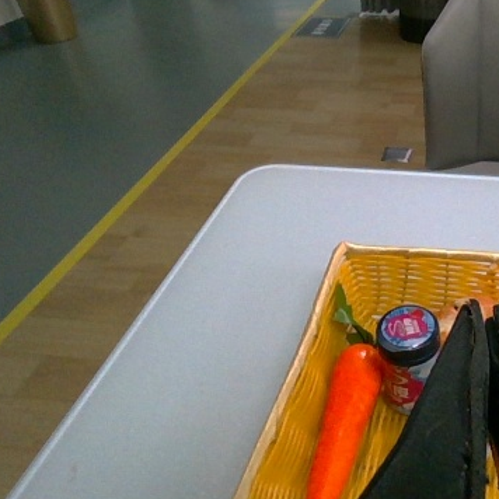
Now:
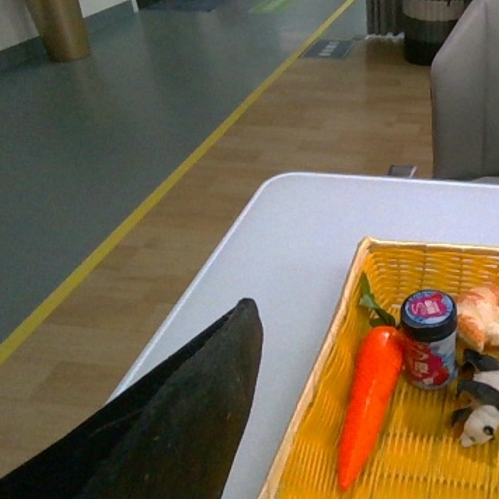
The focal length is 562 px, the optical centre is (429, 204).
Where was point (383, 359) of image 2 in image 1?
[359, 382]
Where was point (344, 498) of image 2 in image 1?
out of view
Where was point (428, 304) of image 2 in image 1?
[407, 323]
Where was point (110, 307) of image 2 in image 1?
[97, 299]
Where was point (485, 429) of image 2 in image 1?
hidden
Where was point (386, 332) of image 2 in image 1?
[362, 351]
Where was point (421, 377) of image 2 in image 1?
[400, 402]
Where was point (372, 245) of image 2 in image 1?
[349, 251]
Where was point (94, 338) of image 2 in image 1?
[81, 331]
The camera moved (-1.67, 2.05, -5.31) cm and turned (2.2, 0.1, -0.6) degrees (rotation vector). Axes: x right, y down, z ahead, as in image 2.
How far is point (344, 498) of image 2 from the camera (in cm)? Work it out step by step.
In image 1: out of view, so can't triangulate
Depth: about 40.0 cm
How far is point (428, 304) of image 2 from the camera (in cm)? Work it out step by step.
In image 1: (407, 323)
Lens distortion: small
Corrected for the turn = (407, 323) rotated by (-2.2, -0.1, 0.6) degrees = (404, 346)
Disparity in y = 346 - 304 = 42 px
Pixels from centre = 346 - 204 = 142 px
Depth = (focal length * move down - pixels from centre * move ahead) / disparity = (562 * 2.05 - 142 * (-5.31)) / 42 = (1152.1 - (-754.02)) / 42 = 1906.12 / 42 = 45.4 cm
